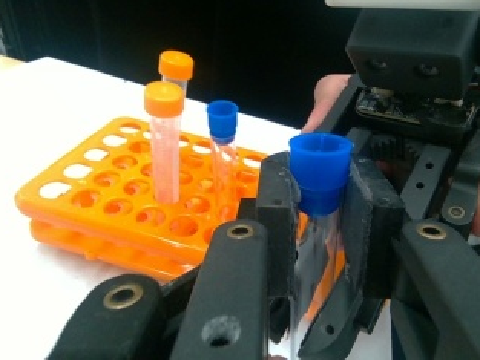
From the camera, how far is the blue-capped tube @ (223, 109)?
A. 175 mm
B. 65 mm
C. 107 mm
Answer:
A
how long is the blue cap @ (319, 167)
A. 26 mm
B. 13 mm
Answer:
A
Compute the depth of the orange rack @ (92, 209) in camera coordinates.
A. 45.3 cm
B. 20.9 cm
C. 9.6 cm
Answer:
B
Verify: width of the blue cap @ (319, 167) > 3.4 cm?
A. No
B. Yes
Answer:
A
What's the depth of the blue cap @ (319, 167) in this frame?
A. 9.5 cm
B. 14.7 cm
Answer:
A
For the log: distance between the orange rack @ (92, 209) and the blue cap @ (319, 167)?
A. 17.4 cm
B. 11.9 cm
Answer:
A
